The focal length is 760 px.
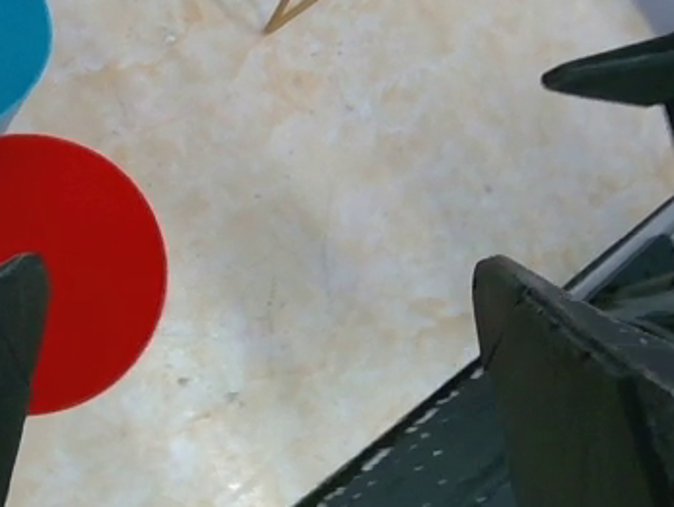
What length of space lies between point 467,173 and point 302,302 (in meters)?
0.167

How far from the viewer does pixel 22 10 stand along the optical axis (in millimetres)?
240

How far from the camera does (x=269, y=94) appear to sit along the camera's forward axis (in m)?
0.469

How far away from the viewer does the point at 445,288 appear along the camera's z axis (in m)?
0.502

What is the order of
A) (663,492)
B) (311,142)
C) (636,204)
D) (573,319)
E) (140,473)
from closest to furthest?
(663,492), (573,319), (140,473), (311,142), (636,204)

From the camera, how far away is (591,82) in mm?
281

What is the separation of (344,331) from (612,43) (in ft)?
1.281

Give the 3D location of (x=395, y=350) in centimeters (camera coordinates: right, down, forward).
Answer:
(3.4, 5.7, 47.0)

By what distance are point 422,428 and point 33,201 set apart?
301 mm

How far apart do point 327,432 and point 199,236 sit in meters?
0.130

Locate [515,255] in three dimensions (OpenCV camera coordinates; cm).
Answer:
(12.2, 0.0, 54.1)

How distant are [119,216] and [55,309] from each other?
34 mm

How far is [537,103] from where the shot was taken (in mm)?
596

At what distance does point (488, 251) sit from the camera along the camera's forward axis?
529 mm

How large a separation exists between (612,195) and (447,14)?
7.52 inches

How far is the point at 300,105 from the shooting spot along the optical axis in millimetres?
479

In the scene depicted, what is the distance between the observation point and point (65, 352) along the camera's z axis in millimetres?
216

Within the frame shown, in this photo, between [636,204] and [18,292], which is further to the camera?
[636,204]

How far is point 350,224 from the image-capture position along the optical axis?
47.7cm

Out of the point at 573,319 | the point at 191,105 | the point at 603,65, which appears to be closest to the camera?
the point at 573,319

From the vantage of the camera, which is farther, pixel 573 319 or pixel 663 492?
pixel 573 319

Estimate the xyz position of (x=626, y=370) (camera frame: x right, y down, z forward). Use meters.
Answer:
(0.034, 0.013, 0.095)

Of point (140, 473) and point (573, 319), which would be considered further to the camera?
point (140, 473)
